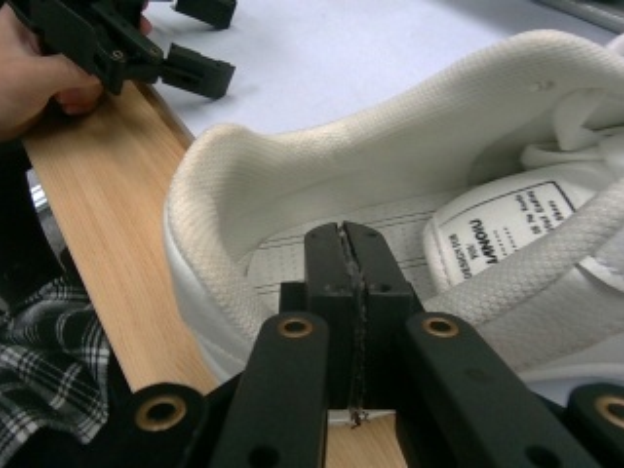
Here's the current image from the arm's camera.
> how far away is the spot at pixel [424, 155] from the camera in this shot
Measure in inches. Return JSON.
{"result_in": 6.5}
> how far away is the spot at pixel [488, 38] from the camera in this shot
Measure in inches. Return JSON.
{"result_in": 10.7}
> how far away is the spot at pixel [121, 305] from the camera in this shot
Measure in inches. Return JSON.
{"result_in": 8.5}
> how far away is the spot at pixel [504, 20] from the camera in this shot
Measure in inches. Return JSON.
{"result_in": 11.0}
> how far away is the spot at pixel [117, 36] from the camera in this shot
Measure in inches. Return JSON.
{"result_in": 9.1}
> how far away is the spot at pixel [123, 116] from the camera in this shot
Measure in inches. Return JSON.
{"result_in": 11.9}
